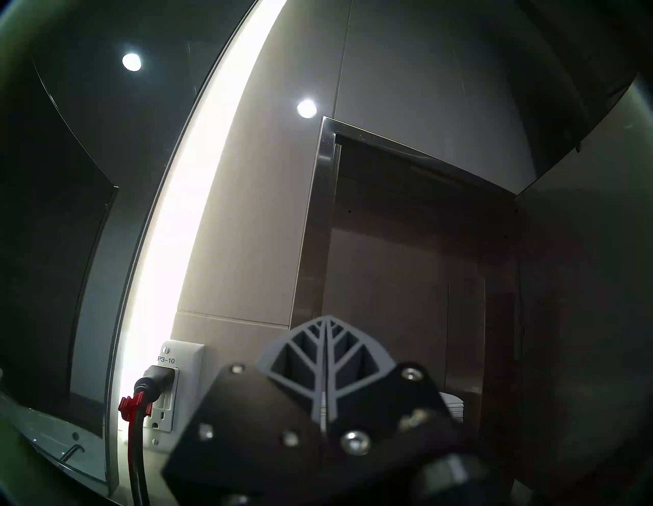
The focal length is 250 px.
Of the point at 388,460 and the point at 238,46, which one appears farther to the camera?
the point at 238,46

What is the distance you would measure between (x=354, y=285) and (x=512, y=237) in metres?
0.34

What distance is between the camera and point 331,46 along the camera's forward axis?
0.42 metres

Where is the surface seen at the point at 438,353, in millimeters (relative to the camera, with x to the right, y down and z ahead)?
(208, 182, 438)

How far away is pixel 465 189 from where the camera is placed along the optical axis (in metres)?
0.44

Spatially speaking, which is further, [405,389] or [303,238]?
[303,238]

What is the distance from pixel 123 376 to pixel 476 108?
78.7cm

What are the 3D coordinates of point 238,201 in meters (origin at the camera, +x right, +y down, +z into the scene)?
(-0.109, -0.066, 0.303)

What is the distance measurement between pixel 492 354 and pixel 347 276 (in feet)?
1.11

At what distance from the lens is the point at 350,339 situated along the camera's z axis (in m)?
0.11

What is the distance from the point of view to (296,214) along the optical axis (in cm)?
32.3

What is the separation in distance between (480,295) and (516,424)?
257 mm

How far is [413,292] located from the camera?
17.81 inches

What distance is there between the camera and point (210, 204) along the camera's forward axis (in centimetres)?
29.2

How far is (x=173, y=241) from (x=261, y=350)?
15.5 cm

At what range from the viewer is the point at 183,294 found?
259 mm

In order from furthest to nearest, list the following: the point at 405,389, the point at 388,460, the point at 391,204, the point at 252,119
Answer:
the point at 391,204
the point at 252,119
the point at 405,389
the point at 388,460

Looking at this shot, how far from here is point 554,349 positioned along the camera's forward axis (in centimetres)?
33.0

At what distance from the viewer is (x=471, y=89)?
0.53m

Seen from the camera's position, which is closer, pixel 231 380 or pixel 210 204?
pixel 231 380

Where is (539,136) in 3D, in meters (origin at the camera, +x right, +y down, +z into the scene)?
(0.634, -0.350, 0.614)

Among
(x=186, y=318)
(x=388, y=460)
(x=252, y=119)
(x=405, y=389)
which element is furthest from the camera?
(x=252, y=119)

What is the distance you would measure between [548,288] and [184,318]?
1.762 ft
